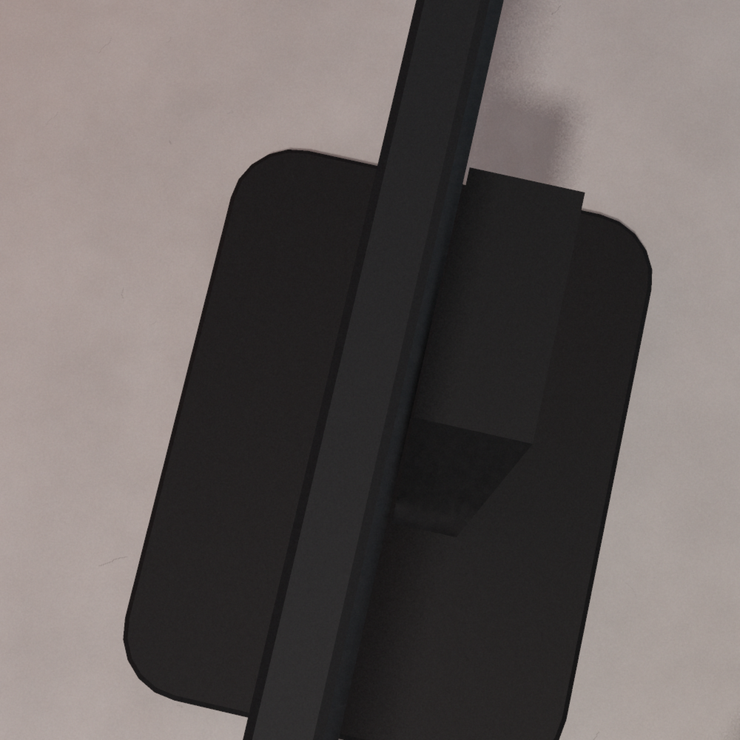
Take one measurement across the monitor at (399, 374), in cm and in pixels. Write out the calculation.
Actual size ~ 16.9 cm
Edges: (196, 334), (625, 419)
Size in the image = sqrt((625 - 196)**2 + (419 - 334)**2) = 437 px
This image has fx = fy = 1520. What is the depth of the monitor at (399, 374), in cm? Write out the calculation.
Depth = focal length * actual size / size in the image = 1520 * 16.9 / 437 = 58.8 cm
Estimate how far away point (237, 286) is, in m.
0.596
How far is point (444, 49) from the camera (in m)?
0.168
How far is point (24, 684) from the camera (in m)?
0.578
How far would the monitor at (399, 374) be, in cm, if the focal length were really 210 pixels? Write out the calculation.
Depth = focal length * actual size / size in the image = 210 * 16.9 / 437 = 8.1 cm
